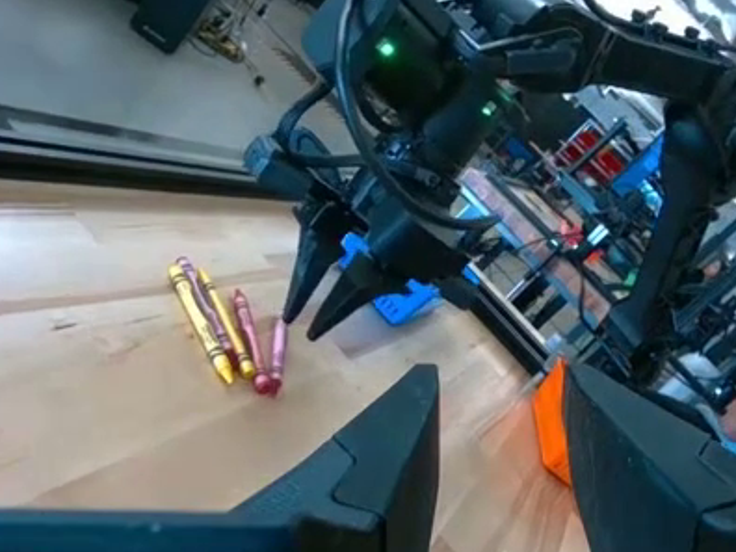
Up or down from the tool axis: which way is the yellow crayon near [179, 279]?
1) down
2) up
1) down

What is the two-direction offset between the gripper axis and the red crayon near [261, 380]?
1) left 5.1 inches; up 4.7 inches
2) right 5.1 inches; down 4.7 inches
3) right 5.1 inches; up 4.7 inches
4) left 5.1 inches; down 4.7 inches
4) left 5.1 inches; down 4.7 inches

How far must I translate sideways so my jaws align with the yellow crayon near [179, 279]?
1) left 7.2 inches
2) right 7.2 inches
1) left 7.2 inches

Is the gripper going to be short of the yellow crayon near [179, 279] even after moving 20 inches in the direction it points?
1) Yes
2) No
2) No

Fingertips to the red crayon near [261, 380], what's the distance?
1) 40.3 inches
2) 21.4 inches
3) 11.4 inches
3) 11.4 inches

